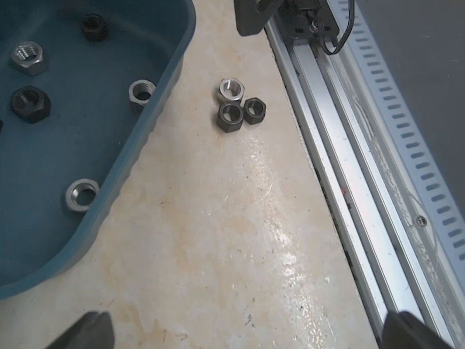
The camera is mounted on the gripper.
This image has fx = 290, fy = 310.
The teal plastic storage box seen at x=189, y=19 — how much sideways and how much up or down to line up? Roughly 3.8 cm left and 7.1 cm up.
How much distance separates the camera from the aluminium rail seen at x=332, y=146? 28.8 cm.
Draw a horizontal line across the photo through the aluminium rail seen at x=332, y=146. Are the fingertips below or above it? The fingertips appear below the aluminium rail seen at x=332, y=146 in the photo.
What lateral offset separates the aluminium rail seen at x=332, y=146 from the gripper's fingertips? Roughly 9.2 cm right.
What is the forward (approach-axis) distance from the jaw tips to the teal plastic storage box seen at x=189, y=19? Approximately 18.3 cm.
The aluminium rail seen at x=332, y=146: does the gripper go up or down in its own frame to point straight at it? You'd move down.
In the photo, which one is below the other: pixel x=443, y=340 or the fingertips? Pixel x=443, y=340 appears below the fingertips in the photo.
